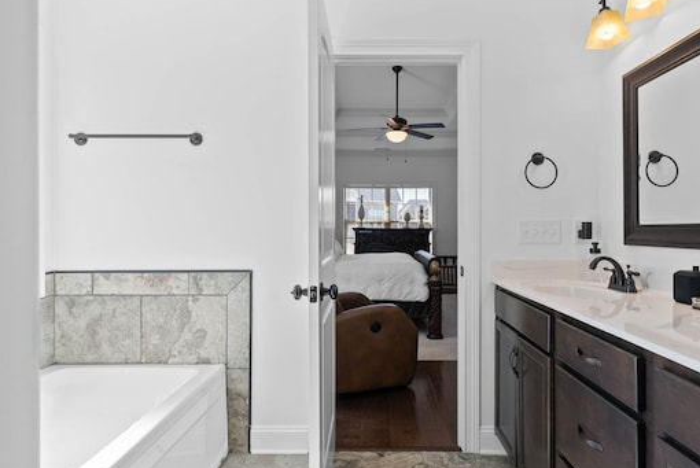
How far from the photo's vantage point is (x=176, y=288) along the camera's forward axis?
7.68ft

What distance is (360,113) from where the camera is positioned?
6.18 m

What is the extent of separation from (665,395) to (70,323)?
102 inches

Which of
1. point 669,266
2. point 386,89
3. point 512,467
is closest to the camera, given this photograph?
point 669,266

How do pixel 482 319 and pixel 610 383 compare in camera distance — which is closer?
pixel 610 383

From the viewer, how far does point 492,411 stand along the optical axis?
7.43 feet

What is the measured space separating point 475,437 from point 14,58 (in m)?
2.37

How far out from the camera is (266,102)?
2.29 m

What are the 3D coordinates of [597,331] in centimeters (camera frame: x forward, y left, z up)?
(127, -74, -29)

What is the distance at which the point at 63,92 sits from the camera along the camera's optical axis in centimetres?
234

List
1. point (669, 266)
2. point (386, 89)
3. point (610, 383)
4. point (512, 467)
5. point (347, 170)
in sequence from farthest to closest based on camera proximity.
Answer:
point (347, 170) → point (386, 89) → point (512, 467) → point (669, 266) → point (610, 383)

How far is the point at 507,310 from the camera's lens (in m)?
2.03

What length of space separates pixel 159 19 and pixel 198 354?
5.74 feet

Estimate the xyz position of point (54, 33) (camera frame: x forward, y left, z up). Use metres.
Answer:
(2.33, 1.52, 1.03)

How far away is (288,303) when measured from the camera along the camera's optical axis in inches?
91.3

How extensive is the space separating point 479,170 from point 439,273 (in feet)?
7.76

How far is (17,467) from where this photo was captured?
0.44 meters

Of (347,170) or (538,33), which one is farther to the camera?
(347,170)

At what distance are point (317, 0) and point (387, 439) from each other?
2.13 metres

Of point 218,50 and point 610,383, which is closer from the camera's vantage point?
point 610,383

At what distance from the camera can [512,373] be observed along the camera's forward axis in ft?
6.44

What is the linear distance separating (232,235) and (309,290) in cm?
93

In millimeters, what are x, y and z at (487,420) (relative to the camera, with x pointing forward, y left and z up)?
(2260, -720, -969)
